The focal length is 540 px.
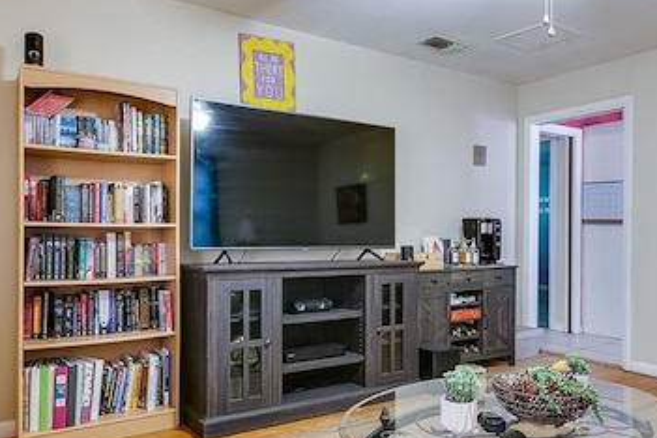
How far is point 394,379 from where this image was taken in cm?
351

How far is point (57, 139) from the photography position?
8.80ft

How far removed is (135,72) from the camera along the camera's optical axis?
10.2 feet

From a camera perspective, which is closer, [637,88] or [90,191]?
[90,191]

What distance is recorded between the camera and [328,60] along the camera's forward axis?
3.92 meters

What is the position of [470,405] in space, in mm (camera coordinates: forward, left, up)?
(1699, -449, -592)

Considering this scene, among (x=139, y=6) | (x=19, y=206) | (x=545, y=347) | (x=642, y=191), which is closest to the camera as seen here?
(x=19, y=206)

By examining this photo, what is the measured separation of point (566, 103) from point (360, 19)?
2272 mm

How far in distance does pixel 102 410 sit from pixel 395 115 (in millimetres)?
2935

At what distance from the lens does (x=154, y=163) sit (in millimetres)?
3117

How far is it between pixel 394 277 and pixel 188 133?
160 centimetres

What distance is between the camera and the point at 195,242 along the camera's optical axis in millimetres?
2997

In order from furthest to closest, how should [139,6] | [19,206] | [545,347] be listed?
[545,347] > [139,6] > [19,206]

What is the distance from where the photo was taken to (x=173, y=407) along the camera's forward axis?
9.57 ft

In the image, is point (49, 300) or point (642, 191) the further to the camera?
point (642, 191)

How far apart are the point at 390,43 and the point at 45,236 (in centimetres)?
269

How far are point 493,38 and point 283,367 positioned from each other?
2.71 metres

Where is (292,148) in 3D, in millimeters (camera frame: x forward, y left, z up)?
(3376, 228, 438)

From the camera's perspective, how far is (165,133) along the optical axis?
3.01 meters

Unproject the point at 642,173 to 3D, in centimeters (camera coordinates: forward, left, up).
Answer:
(424, -242, 35)

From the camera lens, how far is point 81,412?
2649mm

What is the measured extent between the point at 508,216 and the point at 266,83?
8.84 ft

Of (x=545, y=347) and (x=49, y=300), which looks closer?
(x=49, y=300)
